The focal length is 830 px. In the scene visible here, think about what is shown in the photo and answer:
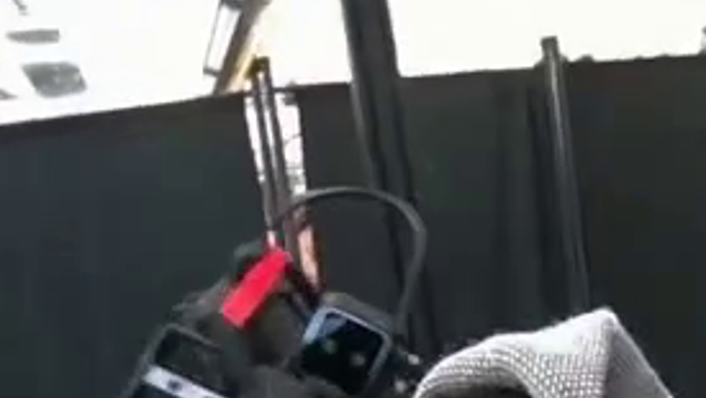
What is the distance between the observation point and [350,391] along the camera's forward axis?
46.7 centimetres

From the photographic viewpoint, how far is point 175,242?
1.339 m

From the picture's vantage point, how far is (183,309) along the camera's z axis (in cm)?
47.7

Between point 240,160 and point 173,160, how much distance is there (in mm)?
100

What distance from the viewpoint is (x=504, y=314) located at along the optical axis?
133.1cm

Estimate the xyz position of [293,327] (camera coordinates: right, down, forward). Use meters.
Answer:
(-0.031, 0.072, 0.473)

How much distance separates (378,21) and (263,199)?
28.68 inches

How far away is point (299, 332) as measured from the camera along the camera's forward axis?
47.1cm

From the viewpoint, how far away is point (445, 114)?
1.381m

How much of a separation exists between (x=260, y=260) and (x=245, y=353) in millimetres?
58

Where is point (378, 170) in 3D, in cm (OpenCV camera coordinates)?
(2.3, -2.1, 66.2)

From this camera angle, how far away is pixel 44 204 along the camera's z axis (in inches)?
52.71

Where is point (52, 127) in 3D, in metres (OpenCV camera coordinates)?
(-0.443, -0.105, 1.360)

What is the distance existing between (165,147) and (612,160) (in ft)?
2.402

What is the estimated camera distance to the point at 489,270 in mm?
1339

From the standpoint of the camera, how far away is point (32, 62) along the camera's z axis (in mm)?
3698

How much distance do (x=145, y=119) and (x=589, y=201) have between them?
72.7 cm
